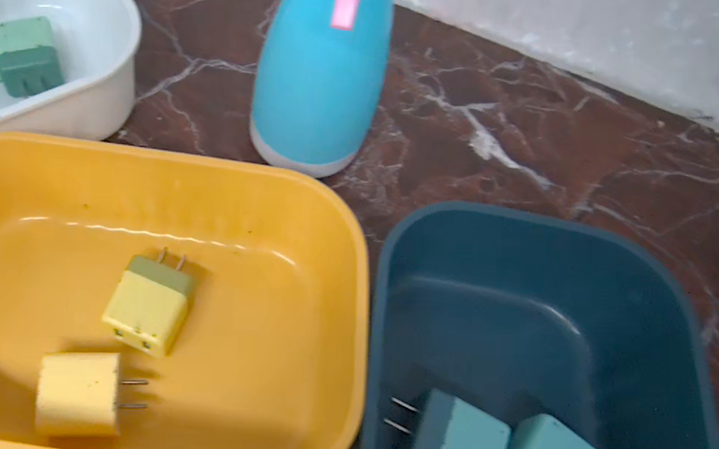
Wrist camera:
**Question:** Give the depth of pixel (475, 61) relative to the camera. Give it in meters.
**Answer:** 0.475m

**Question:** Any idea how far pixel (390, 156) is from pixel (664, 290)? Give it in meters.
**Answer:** 0.179m

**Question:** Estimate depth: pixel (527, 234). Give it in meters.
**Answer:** 0.325m

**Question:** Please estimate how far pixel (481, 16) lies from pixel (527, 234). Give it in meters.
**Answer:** 0.259m

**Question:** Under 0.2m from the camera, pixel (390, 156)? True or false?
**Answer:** False

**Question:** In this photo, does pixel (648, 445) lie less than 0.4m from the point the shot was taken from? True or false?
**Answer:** True

